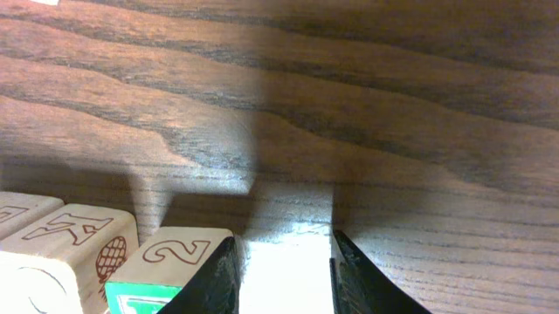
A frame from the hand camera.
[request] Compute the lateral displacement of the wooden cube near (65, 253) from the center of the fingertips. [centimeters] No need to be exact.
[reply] 6 left
